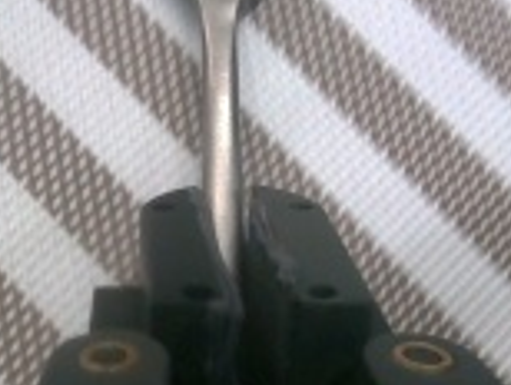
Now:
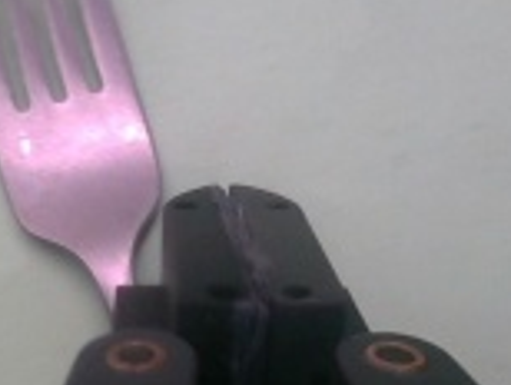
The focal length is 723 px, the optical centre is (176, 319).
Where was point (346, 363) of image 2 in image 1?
on the gripper
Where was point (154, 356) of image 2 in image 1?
on the gripper
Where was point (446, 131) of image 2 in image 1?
out of view
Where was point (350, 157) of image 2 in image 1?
out of view
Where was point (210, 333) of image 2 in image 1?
on the gripper
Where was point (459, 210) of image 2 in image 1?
out of view
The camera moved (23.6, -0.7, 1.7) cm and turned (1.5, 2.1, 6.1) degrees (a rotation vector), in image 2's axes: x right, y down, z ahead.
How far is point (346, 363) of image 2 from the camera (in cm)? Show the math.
Same point in image 1: it moves with the camera, so can't triangulate
Depth: about 7.7 cm
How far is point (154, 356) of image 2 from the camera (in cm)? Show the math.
Same point in image 1: it moves with the camera, so can't triangulate
Depth: about 7.8 cm
